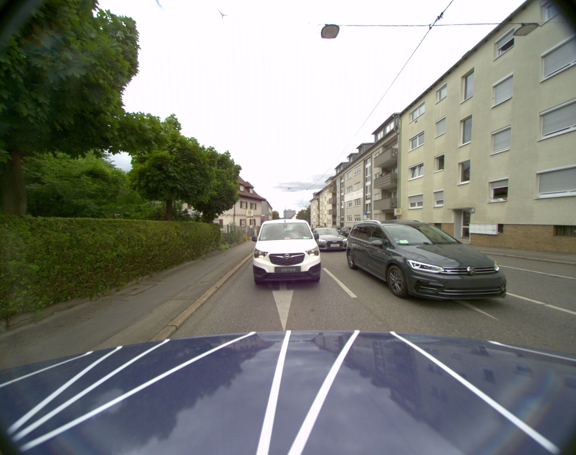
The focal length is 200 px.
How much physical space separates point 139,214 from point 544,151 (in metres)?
21.7

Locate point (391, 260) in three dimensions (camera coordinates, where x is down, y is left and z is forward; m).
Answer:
(0.67, -2.21, 4.35)

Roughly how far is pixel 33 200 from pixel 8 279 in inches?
356

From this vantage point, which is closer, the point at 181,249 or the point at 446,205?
the point at 181,249

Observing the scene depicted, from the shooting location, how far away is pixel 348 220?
3945 cm

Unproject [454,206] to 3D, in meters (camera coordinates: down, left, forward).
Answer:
(-1.79, -12.46, 15.23)

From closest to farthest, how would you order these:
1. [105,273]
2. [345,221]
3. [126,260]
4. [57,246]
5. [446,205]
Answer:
[57,246], [105,273], [126,260], [446,205], [345,221]

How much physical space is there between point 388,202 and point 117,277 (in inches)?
946

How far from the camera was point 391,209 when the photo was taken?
23.7 metres

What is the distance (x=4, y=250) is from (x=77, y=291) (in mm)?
1252

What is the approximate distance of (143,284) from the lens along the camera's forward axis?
5.50 meters

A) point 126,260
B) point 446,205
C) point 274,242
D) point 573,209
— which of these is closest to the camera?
point 126,260

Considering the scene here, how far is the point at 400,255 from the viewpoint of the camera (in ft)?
14.2

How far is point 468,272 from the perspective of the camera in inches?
140

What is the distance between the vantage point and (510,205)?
11522mm

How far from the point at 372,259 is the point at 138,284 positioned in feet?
20.2

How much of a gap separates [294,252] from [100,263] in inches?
159

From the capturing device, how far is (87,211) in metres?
8.30

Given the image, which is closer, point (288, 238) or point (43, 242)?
point (43, 242)

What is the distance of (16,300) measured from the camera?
281 centimetres

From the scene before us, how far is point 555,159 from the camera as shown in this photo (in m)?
9.61

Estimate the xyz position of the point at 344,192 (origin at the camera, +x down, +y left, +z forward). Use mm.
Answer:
(-7984, -11753, 43320)

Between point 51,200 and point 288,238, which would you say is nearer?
point 288,238
